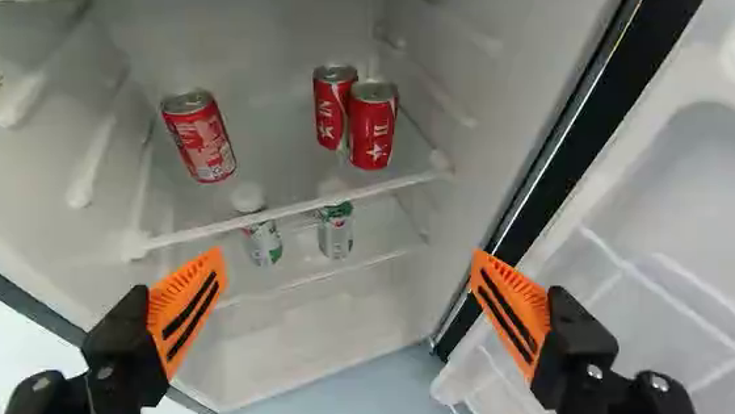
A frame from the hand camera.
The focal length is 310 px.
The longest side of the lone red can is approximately 10.6 centimetres.
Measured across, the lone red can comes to 5.8 centimetres.
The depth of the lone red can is 34.9 centimetres.
